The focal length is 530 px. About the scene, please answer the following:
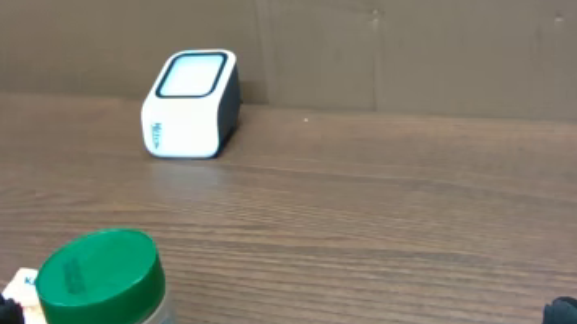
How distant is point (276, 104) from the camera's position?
2.303 feet

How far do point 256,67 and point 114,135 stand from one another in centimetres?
20.2

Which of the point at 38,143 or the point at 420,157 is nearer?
the point at 420,157

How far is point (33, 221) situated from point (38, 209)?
2.0 cm

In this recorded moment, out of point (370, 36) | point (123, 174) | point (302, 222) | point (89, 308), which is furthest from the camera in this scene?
point (370, 36)

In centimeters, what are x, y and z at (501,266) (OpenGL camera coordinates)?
(15.2, -7.4, -37.9)

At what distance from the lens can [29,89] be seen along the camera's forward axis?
2.955 feet

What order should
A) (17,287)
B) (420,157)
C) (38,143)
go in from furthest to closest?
(38,143)
(420,157)
(17,287)

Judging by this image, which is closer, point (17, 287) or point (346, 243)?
point (17, 287)

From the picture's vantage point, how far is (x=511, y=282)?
0.363 m

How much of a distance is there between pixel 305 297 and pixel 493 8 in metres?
0.367

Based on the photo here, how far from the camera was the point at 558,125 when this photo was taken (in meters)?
0.560

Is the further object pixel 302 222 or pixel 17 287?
pixel 302 222

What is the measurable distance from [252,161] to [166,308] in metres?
0.283

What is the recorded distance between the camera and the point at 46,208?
0.519 metres

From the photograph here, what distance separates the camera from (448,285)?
14.49 inches

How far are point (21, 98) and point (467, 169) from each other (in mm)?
700

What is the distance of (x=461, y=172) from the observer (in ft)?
1.631

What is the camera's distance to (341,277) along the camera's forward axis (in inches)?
15.21

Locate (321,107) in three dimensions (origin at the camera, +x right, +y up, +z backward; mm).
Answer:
(43, 71, -679)

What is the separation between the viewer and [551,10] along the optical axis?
52.1cm

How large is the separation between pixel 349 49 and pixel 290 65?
83 mm

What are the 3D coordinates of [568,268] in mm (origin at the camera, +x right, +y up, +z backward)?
(196, -74, -370)
